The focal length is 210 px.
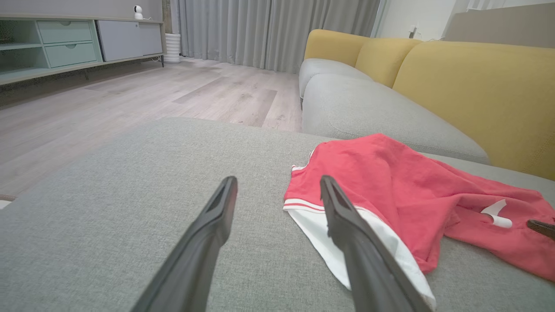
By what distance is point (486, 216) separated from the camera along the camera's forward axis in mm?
255

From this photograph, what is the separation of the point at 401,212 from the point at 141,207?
0.300m

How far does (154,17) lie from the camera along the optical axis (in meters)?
2.598

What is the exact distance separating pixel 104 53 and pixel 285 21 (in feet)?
8.039

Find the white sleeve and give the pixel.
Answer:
(329, 242)

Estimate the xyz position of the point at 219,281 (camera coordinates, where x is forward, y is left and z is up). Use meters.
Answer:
(0.177, 0.049, -0.099)

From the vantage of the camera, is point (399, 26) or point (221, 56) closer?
point (399, 26)

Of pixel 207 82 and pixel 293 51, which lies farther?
pixel 293 51

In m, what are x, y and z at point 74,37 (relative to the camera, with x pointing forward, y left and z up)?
(1.456, 1.485, 0.936)

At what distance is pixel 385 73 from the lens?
5.299 feet

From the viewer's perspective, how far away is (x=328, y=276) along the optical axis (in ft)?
0.628

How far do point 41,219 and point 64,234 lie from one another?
0.042 m

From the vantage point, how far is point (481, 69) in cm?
78.2

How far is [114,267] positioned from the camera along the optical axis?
0.176m

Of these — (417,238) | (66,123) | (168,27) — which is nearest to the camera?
(417,238)

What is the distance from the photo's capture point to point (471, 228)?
24.1 cm

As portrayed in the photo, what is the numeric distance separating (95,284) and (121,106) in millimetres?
1622

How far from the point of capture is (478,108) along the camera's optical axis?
2.510 feet

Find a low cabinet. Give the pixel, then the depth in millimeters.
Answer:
(65, 43), 1402 millimeters
